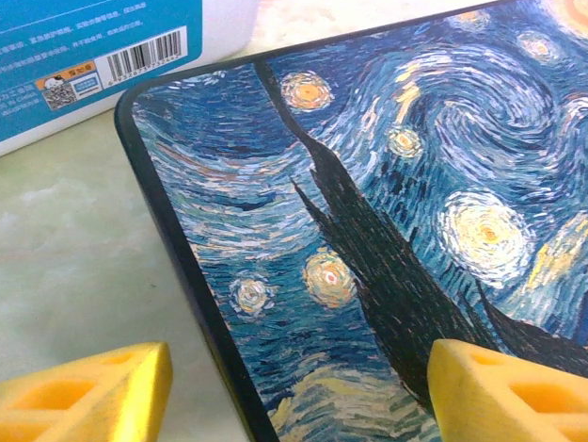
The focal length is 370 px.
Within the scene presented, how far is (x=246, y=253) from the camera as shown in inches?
3.80

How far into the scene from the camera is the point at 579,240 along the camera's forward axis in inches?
4.71

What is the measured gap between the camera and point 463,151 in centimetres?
12.5

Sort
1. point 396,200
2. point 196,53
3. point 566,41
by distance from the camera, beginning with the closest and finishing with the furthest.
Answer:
point 396,200 < point 566,41 < point 196,53

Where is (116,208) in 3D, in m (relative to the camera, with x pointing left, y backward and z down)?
(0.088, -0.182, -0.006)

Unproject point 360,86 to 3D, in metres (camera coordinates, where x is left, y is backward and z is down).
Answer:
(-0.023, -0.128, -0.047)

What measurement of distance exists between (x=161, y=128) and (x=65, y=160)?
0.364ft

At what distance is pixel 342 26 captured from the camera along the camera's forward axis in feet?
0.880

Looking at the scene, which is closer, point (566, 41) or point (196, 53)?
point (566, 41)

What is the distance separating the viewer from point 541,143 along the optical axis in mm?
134

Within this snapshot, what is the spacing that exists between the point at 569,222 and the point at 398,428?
9.0 cm

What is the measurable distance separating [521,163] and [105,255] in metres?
0.177

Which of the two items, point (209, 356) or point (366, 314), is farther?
point (209, 356)

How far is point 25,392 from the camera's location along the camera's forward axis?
66 millimetres

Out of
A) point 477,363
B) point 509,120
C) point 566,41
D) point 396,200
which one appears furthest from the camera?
point 566,41

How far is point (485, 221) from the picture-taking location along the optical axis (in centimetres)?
11.6

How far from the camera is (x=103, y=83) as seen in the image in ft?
0.579

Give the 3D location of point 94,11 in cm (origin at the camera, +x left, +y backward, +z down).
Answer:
(7.9, -14.5, -8.3)

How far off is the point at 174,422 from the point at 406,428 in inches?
4.12

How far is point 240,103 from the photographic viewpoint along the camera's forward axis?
115 millimetres

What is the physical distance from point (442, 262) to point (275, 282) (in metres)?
0.049

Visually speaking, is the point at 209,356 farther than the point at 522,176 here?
Yes

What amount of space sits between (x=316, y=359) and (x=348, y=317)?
0.014m
